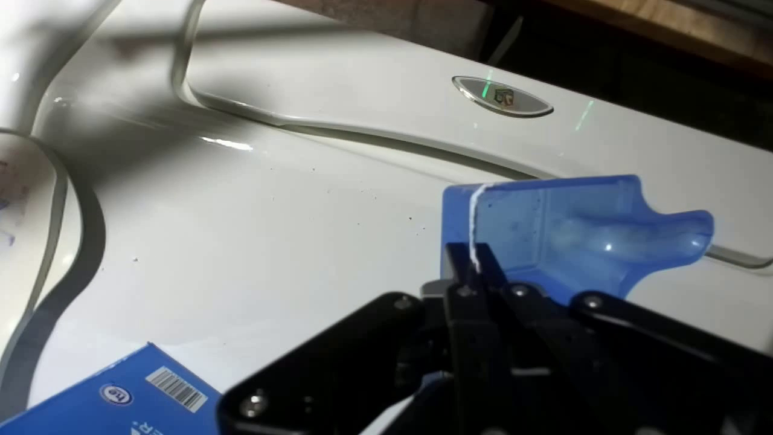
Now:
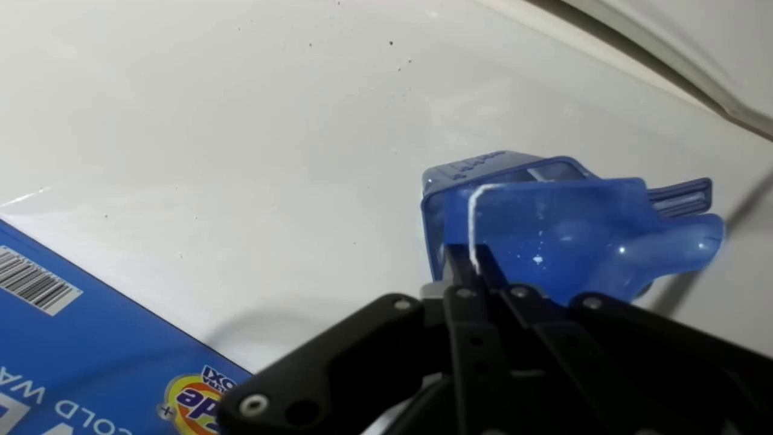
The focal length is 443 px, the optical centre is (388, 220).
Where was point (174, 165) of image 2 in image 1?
[270, 306]
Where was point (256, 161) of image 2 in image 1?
[324, 300]
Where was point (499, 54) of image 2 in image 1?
hidden
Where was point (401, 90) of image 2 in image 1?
[420, 246]
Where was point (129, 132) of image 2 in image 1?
[243, 286]
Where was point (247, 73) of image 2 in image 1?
[319, 243]
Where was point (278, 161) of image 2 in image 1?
[338, 299]
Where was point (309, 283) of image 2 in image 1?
hidden
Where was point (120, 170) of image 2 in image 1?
[236, 311]
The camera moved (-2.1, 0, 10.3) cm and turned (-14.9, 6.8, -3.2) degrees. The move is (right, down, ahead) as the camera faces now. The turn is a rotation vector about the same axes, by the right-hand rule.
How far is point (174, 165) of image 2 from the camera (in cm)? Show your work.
In image 1: (270, 306)
Lens distortion: small
Without the rotation = (270, 306) rotated by (14.9, -6.8, 3.2) degrees = (212, 182)
Shift in x = 212 − 174 = 38 px
Pixels from centre = 212 − 388 = -176 px
Depth = (focal length × move right − pixels from centre × move ahead) / shift = (443 × (-2.1) − (-176) × 10.3) / 38 = (-930.3 − (-1812.8)) / 38 = 882.5 / 38 = 23.2 cm
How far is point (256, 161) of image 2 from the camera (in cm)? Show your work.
In image 1: (324, 300)
Lens distortion: small
Without the rotation = (324, 300) rotated by (14.9, -6.8, 3.2) degrees = (269, 179)
Shift in y = 179 − 161 = 18 px
Pixels from centre = 179 − 220 = -41 px
Depth = (focal length × move down − pixels from centre × move ahead) / shift = (443 × 0 − (-41) × 10.3) / 18 = (0 − (-422.3)) / 18 = 422.3 / 18 = 23.5 cm
